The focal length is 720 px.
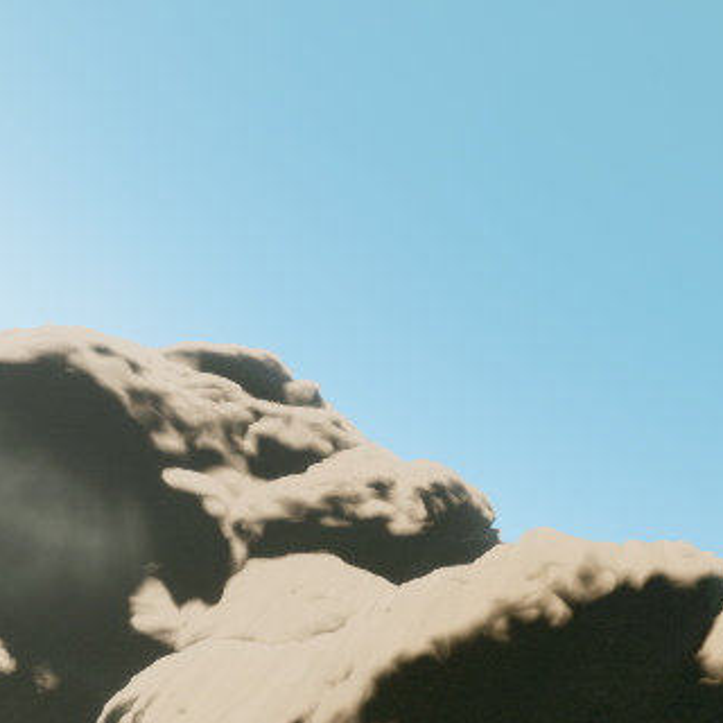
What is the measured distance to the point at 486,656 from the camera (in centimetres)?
2597

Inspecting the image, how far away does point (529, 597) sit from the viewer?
26.7 meters

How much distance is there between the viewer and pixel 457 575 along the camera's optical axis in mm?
29659

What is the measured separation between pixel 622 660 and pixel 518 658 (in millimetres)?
4279

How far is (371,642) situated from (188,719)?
60.3 feet

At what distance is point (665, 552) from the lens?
2900 centimetres

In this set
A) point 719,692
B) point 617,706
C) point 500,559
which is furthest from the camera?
point 500,559

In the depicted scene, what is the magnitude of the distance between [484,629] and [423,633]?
2413 mm

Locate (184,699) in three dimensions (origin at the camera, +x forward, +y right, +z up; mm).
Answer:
(42621, -10126, -20313)

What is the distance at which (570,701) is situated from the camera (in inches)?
1011

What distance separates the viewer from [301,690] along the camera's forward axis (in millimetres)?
30089

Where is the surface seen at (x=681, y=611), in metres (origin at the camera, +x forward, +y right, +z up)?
(26.56, 12.61, -10.00)

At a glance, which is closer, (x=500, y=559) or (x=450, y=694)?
(x=450, y=694)

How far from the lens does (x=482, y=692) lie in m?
25.3

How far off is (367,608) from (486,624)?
1135 inches

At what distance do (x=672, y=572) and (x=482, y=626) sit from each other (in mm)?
7923

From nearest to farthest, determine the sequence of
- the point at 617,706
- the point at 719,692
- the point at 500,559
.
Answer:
1. the point at 719,692
2. the point at 617,706
3. the point at 500,559

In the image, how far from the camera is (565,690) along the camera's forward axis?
84.9 ft

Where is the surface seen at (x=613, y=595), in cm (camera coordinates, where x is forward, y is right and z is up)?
(2624, 974, -917)

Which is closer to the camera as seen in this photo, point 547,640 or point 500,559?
point 547,640

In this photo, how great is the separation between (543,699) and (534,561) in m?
5.07

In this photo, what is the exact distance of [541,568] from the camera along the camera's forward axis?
27.5 meters
